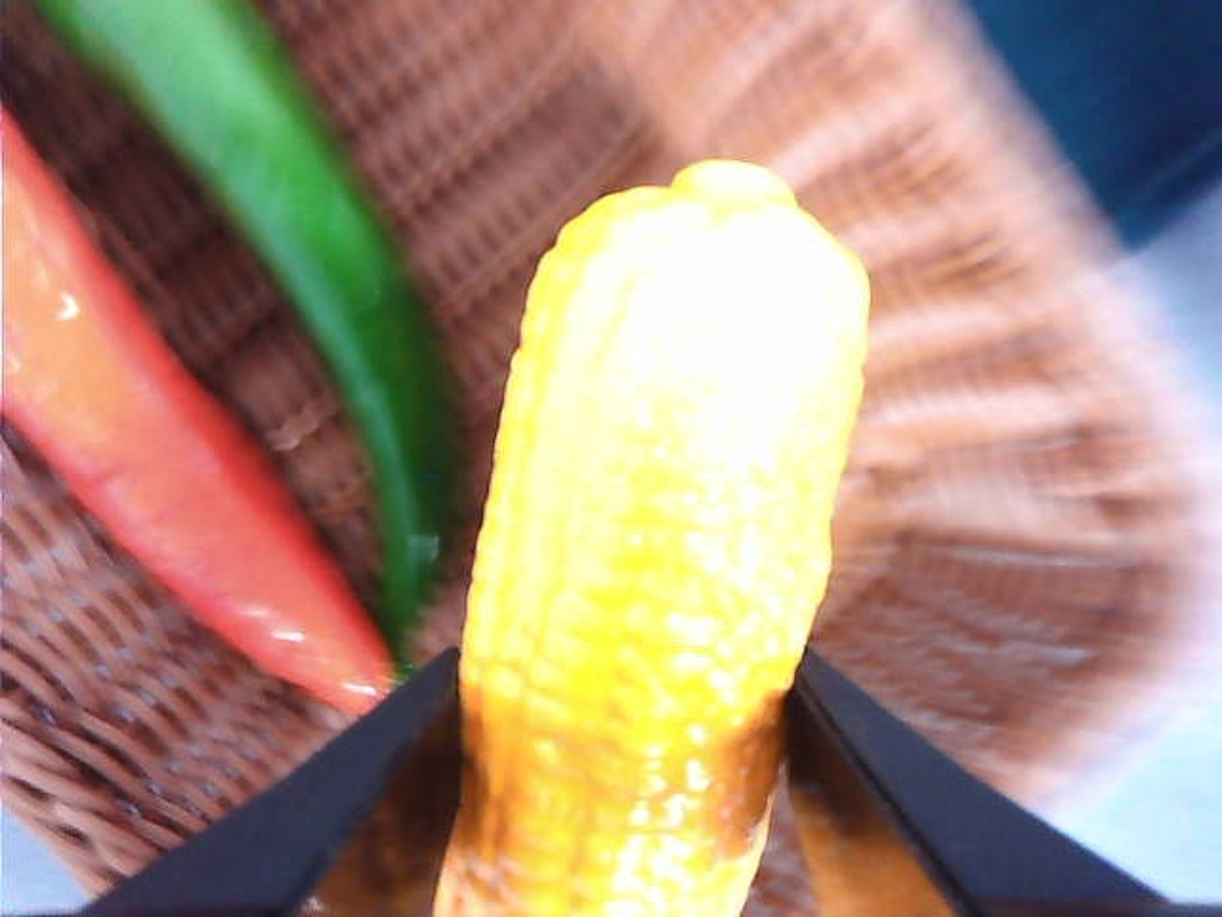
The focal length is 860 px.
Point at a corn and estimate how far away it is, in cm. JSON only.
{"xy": [657, 572], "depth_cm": 9.3}
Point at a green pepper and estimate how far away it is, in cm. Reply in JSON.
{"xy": [323, 287], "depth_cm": 16.6}
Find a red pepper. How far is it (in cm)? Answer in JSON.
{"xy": [153, 459], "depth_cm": 16.5}
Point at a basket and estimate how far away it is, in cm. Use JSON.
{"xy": [955, 478], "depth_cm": 19.0}
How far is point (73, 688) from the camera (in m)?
0.156
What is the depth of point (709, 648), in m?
0.096
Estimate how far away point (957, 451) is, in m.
0.187
